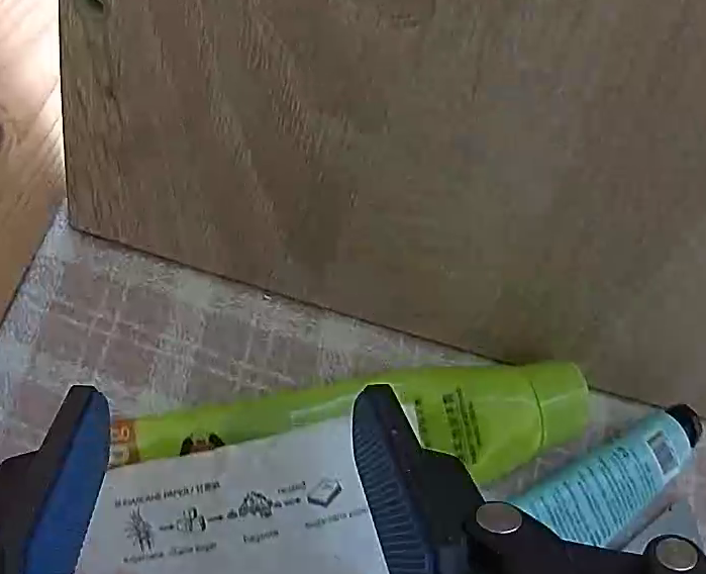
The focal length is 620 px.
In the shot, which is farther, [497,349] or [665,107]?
[497,349]

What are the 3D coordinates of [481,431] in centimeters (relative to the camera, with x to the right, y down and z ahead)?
(3.7, 4.1, 17.2)

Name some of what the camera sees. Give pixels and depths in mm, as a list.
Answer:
- white packet (244,573): 154 mm
- green tube (489,412): 174 mm

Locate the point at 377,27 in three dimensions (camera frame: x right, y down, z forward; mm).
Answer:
(6, -51, 117)

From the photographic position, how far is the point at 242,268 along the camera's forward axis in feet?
0.604

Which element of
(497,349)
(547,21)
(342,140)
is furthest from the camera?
(497,349)

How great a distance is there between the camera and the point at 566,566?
0.073 meters

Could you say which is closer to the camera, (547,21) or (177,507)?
(547,21)

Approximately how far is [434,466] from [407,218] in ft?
0.253

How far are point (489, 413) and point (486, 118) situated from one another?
8.5 centimetres

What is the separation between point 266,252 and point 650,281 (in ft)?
0.363

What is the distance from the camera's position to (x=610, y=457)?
182 mm

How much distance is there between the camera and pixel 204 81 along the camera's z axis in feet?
0.442

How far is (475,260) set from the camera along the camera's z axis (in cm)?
16.5

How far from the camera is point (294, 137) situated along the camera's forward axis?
144mm

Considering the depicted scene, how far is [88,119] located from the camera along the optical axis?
0.149 meters

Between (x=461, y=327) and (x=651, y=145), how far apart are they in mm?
83

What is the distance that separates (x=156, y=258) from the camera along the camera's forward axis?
188 millimetres
